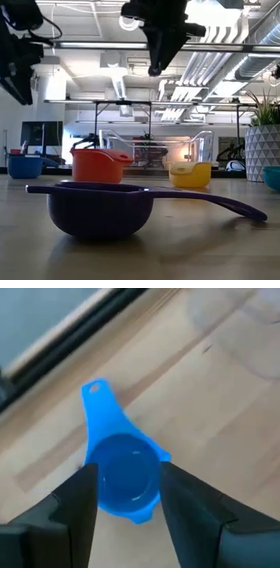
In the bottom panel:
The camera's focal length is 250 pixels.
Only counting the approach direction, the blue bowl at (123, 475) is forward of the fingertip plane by 12cm.
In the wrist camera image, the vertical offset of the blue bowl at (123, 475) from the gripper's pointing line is 7cm down.
